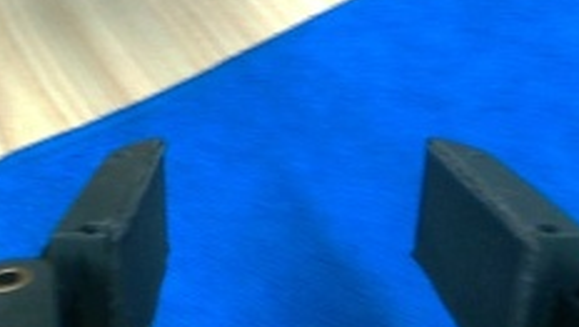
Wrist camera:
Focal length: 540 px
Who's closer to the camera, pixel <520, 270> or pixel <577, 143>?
pixel <520, 270>
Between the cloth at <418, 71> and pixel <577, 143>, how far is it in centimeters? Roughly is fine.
5cm
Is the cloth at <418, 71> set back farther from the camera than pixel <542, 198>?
yes
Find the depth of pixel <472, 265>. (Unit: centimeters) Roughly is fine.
8cm
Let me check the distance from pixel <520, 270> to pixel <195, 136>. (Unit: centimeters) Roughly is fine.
11cm
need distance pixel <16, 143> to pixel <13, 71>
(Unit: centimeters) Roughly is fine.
3cm
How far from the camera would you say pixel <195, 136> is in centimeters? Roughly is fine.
17cm
